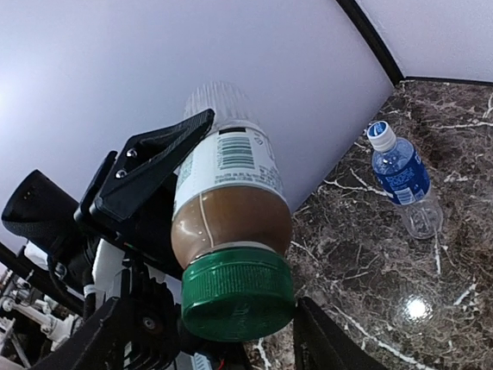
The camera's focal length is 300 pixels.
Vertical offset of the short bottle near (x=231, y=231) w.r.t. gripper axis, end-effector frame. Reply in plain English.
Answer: 2.1cm up relative to the gripper axis.
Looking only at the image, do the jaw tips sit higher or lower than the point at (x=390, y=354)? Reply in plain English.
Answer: The jaw tips are higher in the image.
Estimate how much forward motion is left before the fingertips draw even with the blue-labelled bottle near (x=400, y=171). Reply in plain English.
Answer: 20.5cm.
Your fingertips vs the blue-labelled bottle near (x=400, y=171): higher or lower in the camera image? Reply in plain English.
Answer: In the camera image, the fingertips appear lower than the blue-labelled bottle near (x=400, y=171).
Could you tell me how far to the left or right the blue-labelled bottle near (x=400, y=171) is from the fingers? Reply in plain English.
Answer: About 22.5cm to the right.
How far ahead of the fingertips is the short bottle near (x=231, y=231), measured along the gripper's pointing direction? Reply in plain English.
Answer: 2.0cm.
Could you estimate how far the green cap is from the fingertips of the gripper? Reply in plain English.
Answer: Roughly 1.9cm.
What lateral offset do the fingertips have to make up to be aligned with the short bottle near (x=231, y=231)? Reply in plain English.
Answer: Around 0.7cm to the right.
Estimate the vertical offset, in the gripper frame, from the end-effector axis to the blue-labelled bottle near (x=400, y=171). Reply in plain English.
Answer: The gripper should go 5.0cm down.
